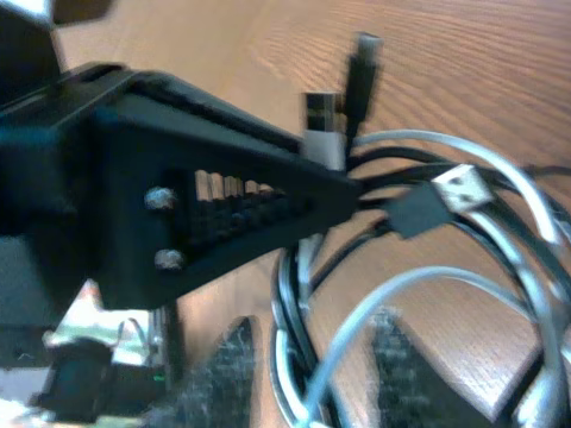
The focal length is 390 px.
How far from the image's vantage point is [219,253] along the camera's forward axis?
12.3cm

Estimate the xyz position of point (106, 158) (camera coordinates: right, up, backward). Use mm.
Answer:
(-44, 14, -96)

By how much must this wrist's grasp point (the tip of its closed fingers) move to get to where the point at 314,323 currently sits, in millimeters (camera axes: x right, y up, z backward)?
(22, -65, -255)

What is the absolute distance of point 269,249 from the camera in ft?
0.416

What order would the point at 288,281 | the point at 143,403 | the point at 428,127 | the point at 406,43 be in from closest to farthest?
the point at 288,281, the point at 428,127, the point at 406,43, the point at 143,403

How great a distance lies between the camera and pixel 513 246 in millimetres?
102

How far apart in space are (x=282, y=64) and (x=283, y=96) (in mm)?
84

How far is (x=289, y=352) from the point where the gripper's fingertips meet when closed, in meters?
0.038

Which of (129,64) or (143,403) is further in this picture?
(129,64)

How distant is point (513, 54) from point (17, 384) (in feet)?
1.770

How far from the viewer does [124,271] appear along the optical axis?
0.113 m

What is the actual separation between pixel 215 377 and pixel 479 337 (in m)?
0.211

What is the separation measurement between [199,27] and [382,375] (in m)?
0.883

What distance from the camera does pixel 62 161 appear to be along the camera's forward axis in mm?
86

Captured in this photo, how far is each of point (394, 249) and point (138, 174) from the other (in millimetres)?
243

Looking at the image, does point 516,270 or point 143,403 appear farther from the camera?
point 143,403

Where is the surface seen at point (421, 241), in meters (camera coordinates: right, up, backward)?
(0.103, -0.021, -0.287)

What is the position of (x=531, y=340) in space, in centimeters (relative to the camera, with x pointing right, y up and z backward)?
(13.4, -6.9, -20.3)

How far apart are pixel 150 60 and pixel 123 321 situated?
21.80 inches

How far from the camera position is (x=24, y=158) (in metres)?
0.084

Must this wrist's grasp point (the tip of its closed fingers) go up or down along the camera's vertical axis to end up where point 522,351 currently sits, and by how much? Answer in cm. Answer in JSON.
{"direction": "down", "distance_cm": 4.1}

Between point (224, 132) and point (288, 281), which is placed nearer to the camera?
point (224, 132)

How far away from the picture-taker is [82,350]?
0.471 meters

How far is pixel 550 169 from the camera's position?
22.7cm

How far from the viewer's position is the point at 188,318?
58.2cm

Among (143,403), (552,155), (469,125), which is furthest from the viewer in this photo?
(143,403)

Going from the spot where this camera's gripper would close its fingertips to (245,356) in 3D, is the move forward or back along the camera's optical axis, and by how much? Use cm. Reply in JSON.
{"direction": "back", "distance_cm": 2.0}
